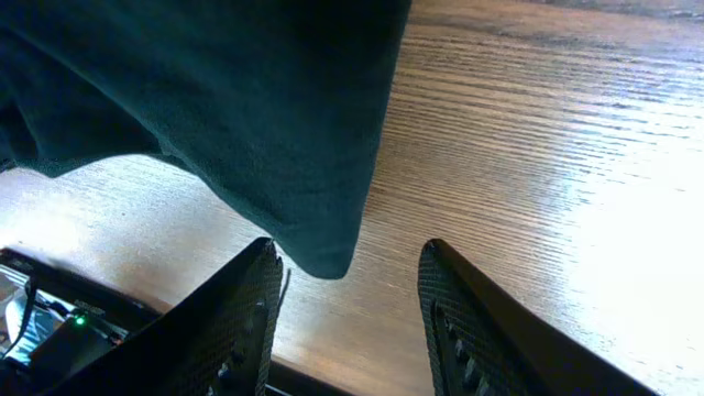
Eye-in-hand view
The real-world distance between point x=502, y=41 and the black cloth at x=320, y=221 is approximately 9.8 centimeters.
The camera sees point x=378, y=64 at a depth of 11.2 centimeters.
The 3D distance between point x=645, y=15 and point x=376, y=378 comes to 25.6 centimeters.
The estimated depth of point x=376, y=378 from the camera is 26.3 centimeters.
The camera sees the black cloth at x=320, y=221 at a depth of 16.0 centimeters.
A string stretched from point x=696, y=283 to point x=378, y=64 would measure 13.3 centimeters.
